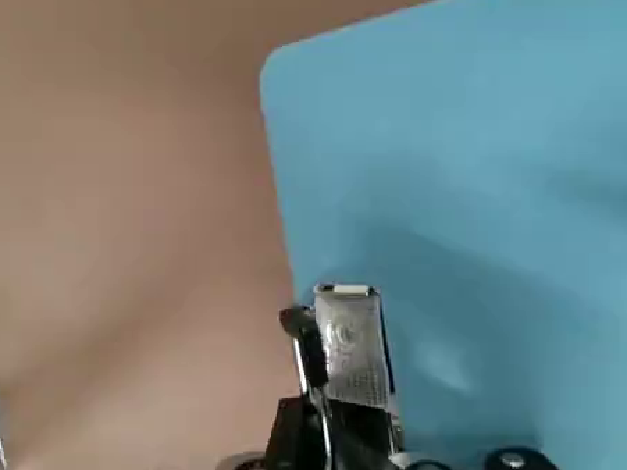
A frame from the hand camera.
Input: Along the viewing direction, how far away is the surface at (189,18)?
Output: ~25 cm
Input: Along the viewing direction, how far away is the surface at (264,148)?
Output: ~26 cm
Input: Along the viewing direction, how far away is the clip located at (353,345)?
Output: ~13 cm
Input: Along the viewing direction, how far away is the surface at (289,99)?
Output: ~14 cm
Input: Along the viewing direction, how far away is the surface at (341,205)?
Output: ~13 cm
